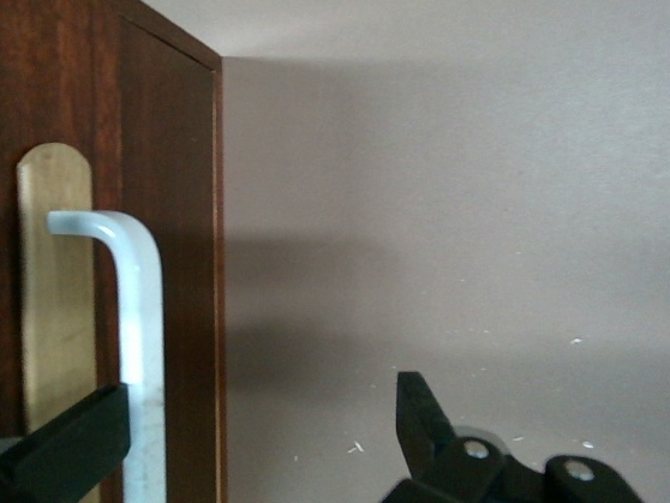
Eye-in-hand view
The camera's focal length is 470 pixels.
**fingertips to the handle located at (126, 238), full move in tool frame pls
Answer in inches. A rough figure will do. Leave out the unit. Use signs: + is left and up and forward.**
[1, 2, -1]

